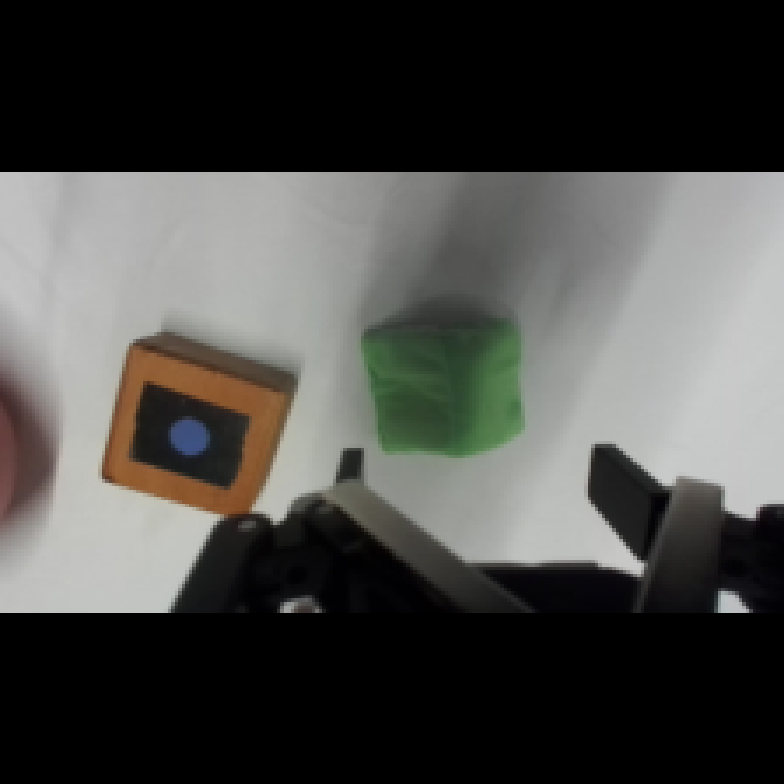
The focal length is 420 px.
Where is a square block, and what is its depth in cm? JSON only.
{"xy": [197, 425], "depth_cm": 23.9}
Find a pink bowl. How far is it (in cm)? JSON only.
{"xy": [5, 435], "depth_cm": 24.5}
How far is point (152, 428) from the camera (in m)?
0.239
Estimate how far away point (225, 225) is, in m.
0.247
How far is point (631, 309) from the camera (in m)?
0.271
